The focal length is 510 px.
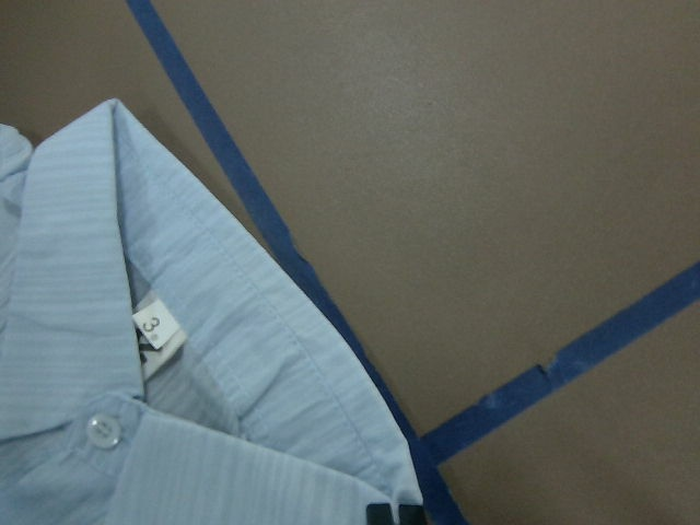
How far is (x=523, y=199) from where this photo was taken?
0.185m

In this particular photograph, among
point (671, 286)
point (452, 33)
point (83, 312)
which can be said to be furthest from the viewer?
point (452, 33)

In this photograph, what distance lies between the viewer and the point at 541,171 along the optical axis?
0.613 ft

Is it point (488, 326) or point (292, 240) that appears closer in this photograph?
point (488, 326)

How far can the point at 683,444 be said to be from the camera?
15.2 centimetres

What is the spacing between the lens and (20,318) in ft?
0.629

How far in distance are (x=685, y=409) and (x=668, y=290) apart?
3.8cm

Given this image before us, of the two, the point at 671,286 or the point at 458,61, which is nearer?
the point at 671,286

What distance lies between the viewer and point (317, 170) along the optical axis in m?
0.201

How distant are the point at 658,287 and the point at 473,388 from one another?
7.1cm

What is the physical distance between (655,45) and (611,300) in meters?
0.105

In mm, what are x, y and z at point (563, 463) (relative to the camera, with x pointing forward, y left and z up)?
(157, -66, -63)

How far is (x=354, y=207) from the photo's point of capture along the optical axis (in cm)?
19.4

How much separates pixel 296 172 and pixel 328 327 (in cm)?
6.6

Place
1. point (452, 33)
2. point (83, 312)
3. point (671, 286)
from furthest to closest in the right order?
point (452, 33) > point (83, 312) > point (671, 286)

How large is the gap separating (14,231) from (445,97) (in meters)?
0.186

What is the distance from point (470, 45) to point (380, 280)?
0.347 ft

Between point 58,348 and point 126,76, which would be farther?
point 126,76

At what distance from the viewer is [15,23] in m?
0.247

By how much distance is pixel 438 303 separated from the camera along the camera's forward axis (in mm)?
178

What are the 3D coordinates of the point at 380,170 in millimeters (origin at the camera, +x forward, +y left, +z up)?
(197, -11, 35)

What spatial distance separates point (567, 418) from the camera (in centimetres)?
16.0

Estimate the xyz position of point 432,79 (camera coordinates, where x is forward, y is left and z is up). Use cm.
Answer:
(20.5, -3.3, 7.4)
